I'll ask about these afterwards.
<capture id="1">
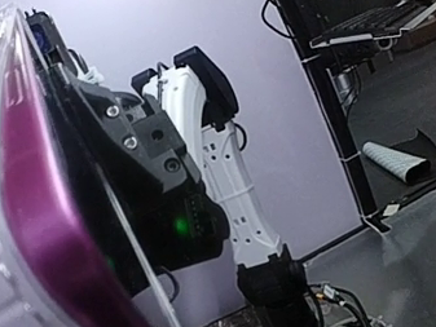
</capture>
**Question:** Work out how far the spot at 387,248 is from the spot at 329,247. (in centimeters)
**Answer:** 13.8 cm.

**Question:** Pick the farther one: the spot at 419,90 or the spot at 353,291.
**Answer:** The spot at 419,90.

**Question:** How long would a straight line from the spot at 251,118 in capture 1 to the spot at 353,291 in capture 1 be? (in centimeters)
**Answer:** 35.8 cm.

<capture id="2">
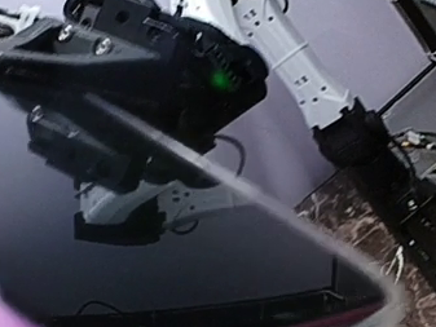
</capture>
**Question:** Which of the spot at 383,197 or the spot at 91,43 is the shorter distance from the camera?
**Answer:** The spot at 91,43.

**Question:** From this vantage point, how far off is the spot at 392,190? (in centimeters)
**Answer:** 59.7 cm.

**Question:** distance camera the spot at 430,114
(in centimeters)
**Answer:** 67.5 cm.

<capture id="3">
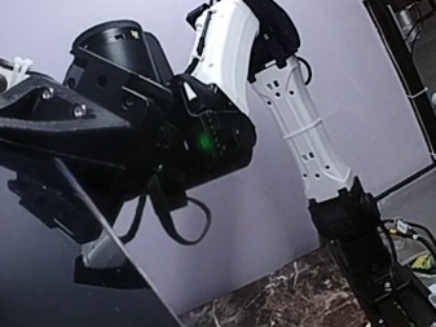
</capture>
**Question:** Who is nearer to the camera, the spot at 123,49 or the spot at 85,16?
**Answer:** The spot at 123,49.

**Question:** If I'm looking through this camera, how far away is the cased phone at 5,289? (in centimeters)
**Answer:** 7.4 cm.

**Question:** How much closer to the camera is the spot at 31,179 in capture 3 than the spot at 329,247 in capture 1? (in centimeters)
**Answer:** 72.6 cm.

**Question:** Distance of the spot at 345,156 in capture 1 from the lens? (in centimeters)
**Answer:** 83.9 cm.

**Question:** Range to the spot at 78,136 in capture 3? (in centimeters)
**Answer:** 17.9 cm.

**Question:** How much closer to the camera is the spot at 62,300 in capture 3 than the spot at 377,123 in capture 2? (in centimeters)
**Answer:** 46.4 cm.

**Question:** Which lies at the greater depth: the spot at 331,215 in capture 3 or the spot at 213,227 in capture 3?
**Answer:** The spot at 213,227 in capture 3.

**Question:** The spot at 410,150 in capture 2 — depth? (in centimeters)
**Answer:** 63.5 cm.

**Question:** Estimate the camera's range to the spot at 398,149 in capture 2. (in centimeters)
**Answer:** 65.2 cm.

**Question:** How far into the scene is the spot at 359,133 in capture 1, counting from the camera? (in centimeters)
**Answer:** 435.7 cm.

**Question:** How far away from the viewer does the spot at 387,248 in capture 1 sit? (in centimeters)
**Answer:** 75.5 cm.

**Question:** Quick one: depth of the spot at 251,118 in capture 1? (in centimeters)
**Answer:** 81.7 cm.

